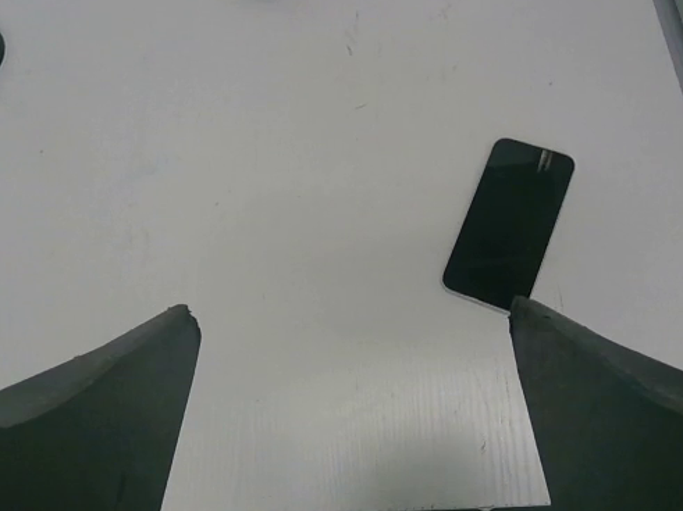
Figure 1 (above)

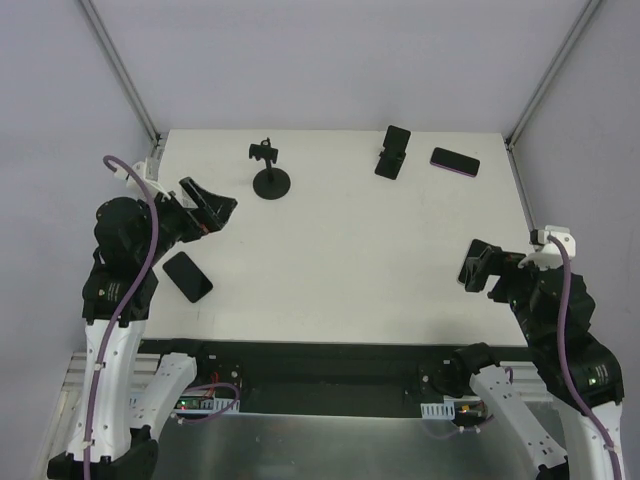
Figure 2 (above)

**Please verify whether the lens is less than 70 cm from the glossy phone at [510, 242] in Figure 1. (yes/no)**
Yes.

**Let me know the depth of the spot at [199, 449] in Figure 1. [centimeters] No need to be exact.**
Around 43 cm.

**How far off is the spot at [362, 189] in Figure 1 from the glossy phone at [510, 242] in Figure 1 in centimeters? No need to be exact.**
13 cm

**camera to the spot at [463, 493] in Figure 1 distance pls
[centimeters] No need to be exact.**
The spot at [463, 493] in Figure 1 sits about 38 cm away.

